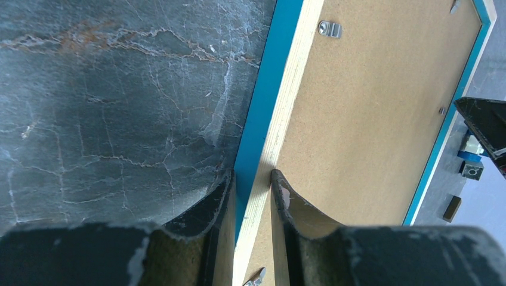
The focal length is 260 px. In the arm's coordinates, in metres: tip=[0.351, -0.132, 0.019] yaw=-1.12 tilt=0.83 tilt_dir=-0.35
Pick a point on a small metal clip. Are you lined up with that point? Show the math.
Small metal clip: at (329, 29)
Spot straight below the gripper: (243, 170)
Gap right in the picture ≈ 0.054 m
Gap up in the picture ≈ 0.080 m
Picture right, in the arm's axes = (cos(yaw), sin(yaw)) = (cos(-1.12), sin(-1.12)) = (0.436, -0.900)
Picture up, in the arm's axes = (-sin(yaw), cos(yaw)) = (0.900, 0.436)
Move = gap right · picture right + gap up · picture up = 0.054 · (0.436, -0.900) + 0.080 · (0.900, 0.436) = (0.096, -0.014) m
New position = tip + move = (0.351, -0.132) + (0.096, -0.014) = (0.447, -0.146) m
Length of the move = √(0.096² + (-0.014)²) = 0.097 m
Lined up (within 0.02 m)? 0.097 ≥ 0.02, so no
